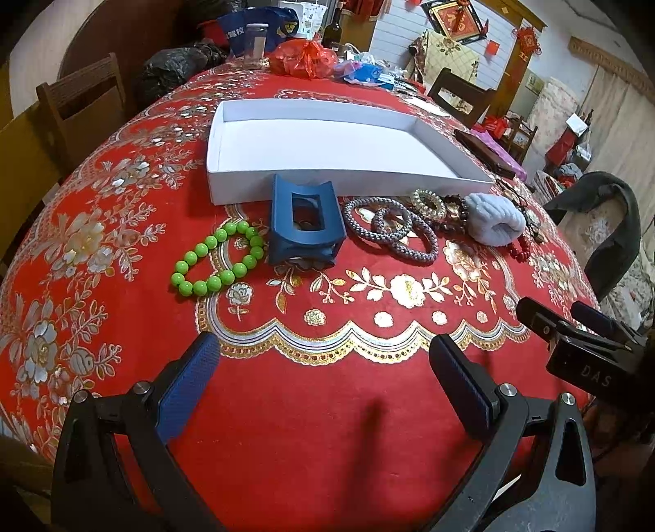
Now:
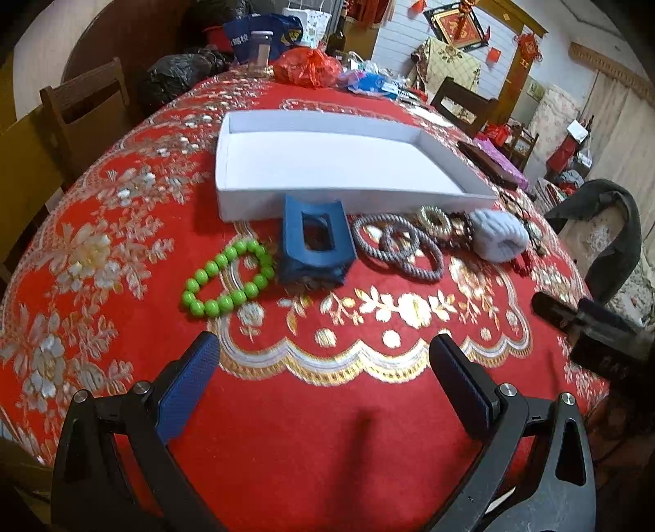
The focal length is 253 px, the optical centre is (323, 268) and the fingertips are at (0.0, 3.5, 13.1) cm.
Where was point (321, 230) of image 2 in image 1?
[311, 211]
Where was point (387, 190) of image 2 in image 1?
[380, 172]
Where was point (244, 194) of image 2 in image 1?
[234, 176]
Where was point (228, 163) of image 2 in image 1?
[220, 149]
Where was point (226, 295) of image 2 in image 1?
[215, 275]
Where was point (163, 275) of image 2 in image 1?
[153, 257]
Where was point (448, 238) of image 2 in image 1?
[442, 221]
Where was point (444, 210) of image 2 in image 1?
[438, 194]
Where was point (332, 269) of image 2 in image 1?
[322, 249]
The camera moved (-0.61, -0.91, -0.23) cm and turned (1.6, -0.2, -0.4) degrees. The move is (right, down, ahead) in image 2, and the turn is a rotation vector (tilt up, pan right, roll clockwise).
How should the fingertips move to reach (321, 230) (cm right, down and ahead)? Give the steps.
Same point in image 1: (311, 211)
Lens distortion: small
With the camera's turn undone = (311, 211) rotated by (-1.6, 0.2, 0.4) degrees = (312, 218)
Shift in y = 218 − 230 = -12 px
Pixels from centre = 218 − 268 = -50 px
Depth = (focal length × move down − pixels from centre × move ahead) / shift = (253 × (-0.91) − (-50) × (-0.23)) / (-12) = (-230.23 − 11.5) / (-12) = -241.73 / (-12) = 20.1 cm
Right of the camera = (x − centre x) × depth / focal length = (321 − 323) × 20.1 / 253 = -0.2 cm
Down from the camera = (y − centre y) × depth / focal length = (230 − 268) × 20.1 / 253 = -3.0 cm
Offset = (right, down, depth) − fingertips = (-0.2, -3.0, 20.1) − (0.0, 3.5, 13.1) = (-0.2, -6.5, 7.0) cm
Is that point where the fingertips would close? no
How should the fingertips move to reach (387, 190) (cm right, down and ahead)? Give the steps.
Same point in image 1: (380, 172)
Lens distortion: too large to triangulate
Depth by eye ≈ 21.2 cm
Right of the camera ≈ 5.7 cm
Down from the camera ≈ -6.9 cm
Offset = (right, down, depth) − fingertips = (5.7, -6.9, 21.2) − (0.0, 3.5, 13.1) = (5.7, -10.4, 8.1) cm
Is that point where the fingertips would close? no
